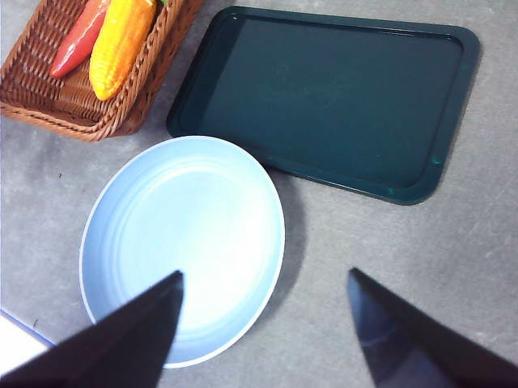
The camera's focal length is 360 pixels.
If I'm looking through this camera, how far away is the flat black rectangular tray near 324,102? A rough figure will do. Write numbers in words.
Answer: Three hundred thirty-three millimetres.
Tell me the actual length of the flat black rectangular tray near 324,102. A rough figure will do. Write numbers in words.
Answer: Two hundred seventy millimetres.
